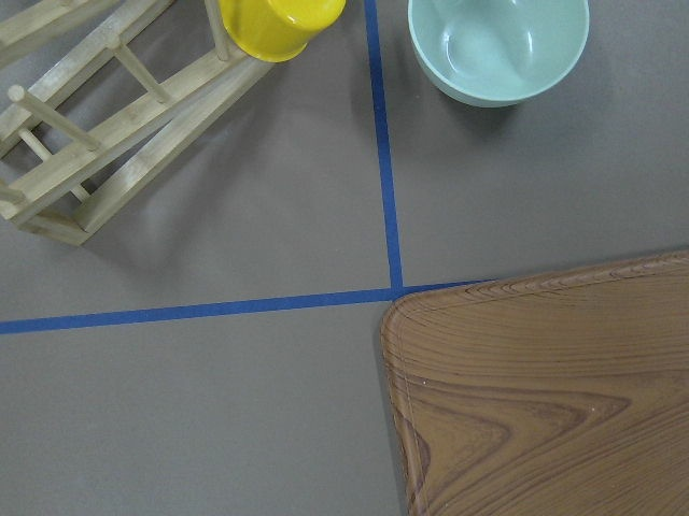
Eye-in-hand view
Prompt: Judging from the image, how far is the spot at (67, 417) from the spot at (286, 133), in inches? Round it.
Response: ~11 in

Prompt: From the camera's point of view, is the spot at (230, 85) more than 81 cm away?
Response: no

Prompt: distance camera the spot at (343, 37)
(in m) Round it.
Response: ~0.43 m

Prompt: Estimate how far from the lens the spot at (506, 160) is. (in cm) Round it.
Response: ~42 cm

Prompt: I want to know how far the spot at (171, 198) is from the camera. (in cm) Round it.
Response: ~41 cm

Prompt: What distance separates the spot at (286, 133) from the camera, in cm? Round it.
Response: ~42 cm

